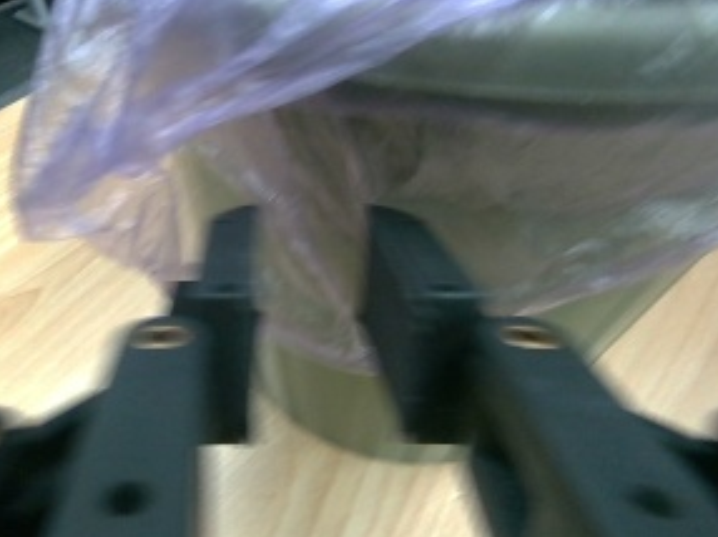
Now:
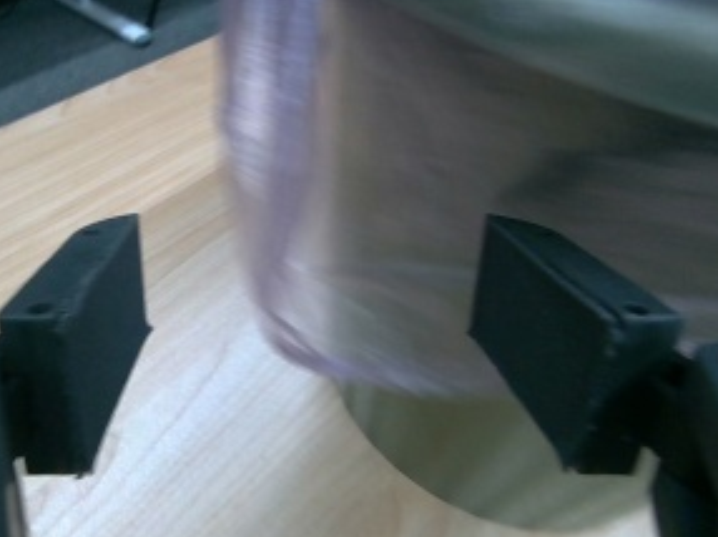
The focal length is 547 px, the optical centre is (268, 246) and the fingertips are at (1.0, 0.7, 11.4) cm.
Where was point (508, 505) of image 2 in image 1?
[384, 444]
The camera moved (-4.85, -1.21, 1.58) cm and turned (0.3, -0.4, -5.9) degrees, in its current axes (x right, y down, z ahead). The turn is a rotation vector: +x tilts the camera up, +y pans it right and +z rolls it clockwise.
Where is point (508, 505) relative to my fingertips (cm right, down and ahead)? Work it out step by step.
In image 1: (384, 444)
Lens distortion: small
Without the rotation = (384, 444) rotated by (-0.3, 0.4, 5.9) degrees = (367, 459)
Parallax in x = 367 - 508 = -141 px
Pixels from centre = 367 - 268 = 99 px
Depth = (focal length * move right - pixels from centre * move ahead) / parallax = (547 * (-4.85) - 99 * 1.58) / (-141) = (-2652.95 - 156.42) / (-141) = -2809.37 / (-141) = 19.9 cm
Right of the camera = (x - centre x) * depth / focal length = (508 - 268) * 19.9 / 547 = 8.7 cm
Down from the camera = (y - centre y) * depth / focal length = (505 - 246) * 19.9 / 547 = 9.4 cm
From the fingertips = (right, down, depth) - fingertips = (8.7, 9.4, 19.9) - (1.0, 0.7, 11.4) = (7.7, 8.7, 8.5) cm
Would closing now pinch that exact spot? no
